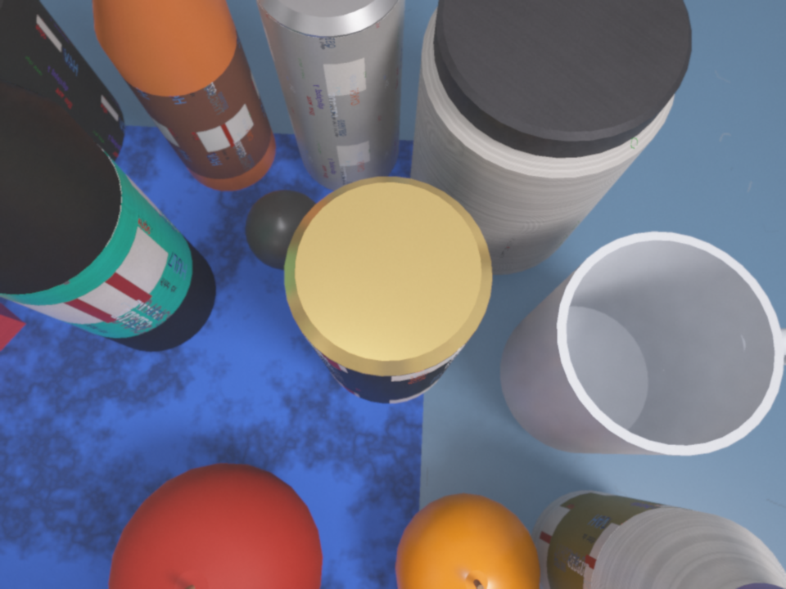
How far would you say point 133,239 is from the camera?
0.21 m

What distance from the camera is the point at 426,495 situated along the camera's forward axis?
288 mm

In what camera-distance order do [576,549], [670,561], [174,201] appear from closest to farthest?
[670,561] → [576,549] → [174,201]

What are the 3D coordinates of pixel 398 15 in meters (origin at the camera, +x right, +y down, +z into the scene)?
(0.002, -0.098, 0.211)

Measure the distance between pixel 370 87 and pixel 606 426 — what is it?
0.15m

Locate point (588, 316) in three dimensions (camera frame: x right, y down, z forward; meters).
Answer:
(0.100, 0.011, 0.307)

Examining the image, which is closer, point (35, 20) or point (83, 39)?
point (35, 20)

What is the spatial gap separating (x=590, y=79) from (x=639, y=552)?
145 mm

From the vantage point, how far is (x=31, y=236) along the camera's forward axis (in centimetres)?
16.7

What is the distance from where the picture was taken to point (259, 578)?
0.21 m

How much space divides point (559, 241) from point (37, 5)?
0.24 m

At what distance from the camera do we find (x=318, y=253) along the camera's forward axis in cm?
18.8

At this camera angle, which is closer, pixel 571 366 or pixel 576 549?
pixel 571 366

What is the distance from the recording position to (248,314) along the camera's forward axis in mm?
308

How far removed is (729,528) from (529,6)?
174 millimetres

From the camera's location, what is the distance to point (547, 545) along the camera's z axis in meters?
0.26

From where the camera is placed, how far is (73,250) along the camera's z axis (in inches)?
7.17
